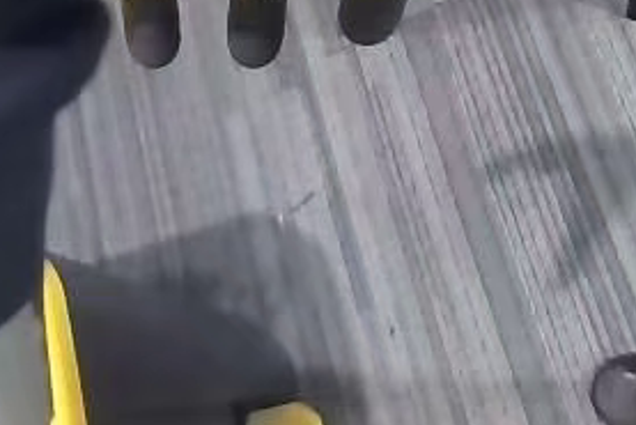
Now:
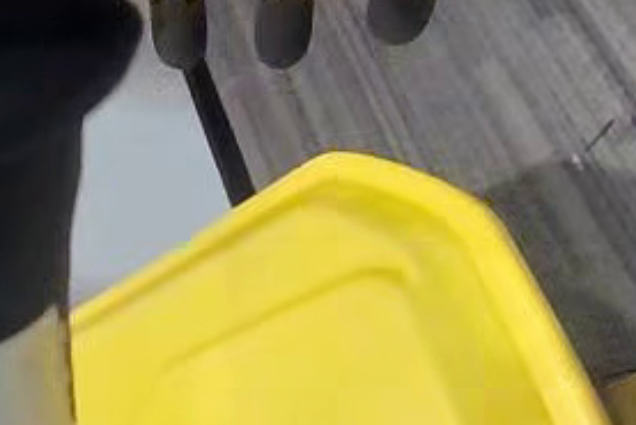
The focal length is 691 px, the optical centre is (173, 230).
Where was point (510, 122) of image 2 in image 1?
[241, 176]
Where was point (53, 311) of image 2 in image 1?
on the gripper
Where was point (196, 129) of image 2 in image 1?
out of view
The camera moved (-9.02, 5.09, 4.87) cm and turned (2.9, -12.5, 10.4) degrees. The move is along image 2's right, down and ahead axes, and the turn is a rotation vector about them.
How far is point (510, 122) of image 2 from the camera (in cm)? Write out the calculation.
Match in image 1: (241, 176)
Lens distortion: small
Without the rotation = (241, 176) rotated by (-2.9, 12.5, -10.4) degrees = (389, 183)
Parallax in x = 389 − 510 = -121 px
Pixels from centre = 389 − 173 = 216 px
Depth = (focal length × move right − pixels from centre × move ahead) / parallax = (691 × (-9.02) − 216 × 4.87) / (-121) = (-6232.82 − 1051.92) / (-121) = -7284.74 / (-121) = 60.2 cm
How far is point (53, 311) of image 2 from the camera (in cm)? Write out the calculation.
Match in image 1: it moves with the camera, so can't triangulate
Depth ≈ 6.7 cm
